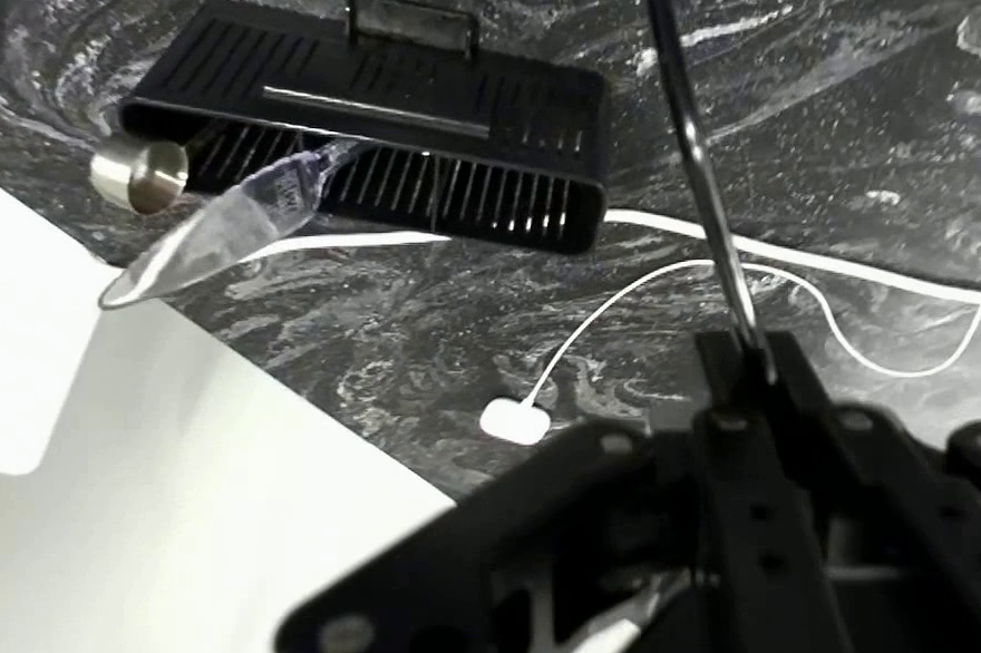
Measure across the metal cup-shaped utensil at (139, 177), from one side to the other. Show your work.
Actual size ≈ 3.8 cm
Edge pixels: (133, 212), (147, 141)
Size in pixels = √((147 − 133)² + (212 − 141)²) = 72 px
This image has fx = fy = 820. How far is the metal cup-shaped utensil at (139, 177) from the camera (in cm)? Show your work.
Depth = focal length × actual size / size in pixels = 820 × 3.8 / 72 = 43.3 cm
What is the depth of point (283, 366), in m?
0.763
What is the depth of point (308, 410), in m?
0.809
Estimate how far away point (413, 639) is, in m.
0.085
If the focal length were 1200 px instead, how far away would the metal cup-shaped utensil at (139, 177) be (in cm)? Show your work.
Depth = focal length × actual size / size in pixels = 1200 × 3.8 / 72 = 63.3 cm
